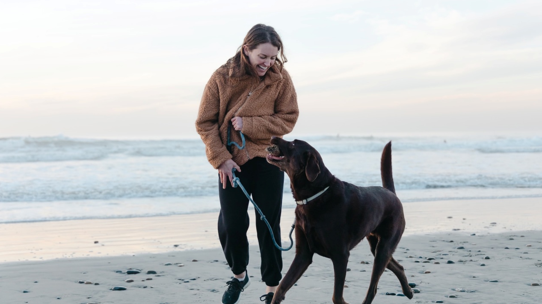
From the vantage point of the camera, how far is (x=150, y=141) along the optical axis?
23810mm

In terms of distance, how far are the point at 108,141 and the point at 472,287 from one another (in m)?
22.1

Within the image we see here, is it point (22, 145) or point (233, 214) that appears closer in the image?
point (233, 214)

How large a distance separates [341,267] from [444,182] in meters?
9.51

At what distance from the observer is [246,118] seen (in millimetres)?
3299

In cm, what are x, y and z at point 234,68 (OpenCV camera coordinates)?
(-26, -60, 333)

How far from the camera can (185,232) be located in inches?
258

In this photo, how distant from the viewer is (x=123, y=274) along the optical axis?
15.0ft

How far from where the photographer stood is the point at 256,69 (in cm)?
329

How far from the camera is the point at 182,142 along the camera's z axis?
2390 centimetres

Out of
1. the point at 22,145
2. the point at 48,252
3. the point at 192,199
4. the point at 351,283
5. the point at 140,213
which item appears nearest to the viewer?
the point at 351,283

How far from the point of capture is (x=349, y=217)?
3033mm

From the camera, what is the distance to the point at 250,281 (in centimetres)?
433

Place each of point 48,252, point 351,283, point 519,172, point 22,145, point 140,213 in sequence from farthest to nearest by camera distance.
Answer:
point 22,145
point 519,172
point 140,213
point 48,252
point 351,283

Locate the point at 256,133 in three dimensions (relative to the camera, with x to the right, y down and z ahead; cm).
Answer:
(-11, -13, 330)

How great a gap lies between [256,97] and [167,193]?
7393mm

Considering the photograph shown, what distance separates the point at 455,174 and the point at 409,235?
7618mm

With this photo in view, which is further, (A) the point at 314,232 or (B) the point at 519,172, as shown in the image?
(B) the point at 519,172

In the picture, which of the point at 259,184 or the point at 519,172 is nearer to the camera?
the point at 259,184

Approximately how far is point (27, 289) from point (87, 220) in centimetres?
335

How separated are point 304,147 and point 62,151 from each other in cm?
1825

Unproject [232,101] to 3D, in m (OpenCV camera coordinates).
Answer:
(-0.28, -0.37, 3.43)

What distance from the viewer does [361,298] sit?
12.6ft
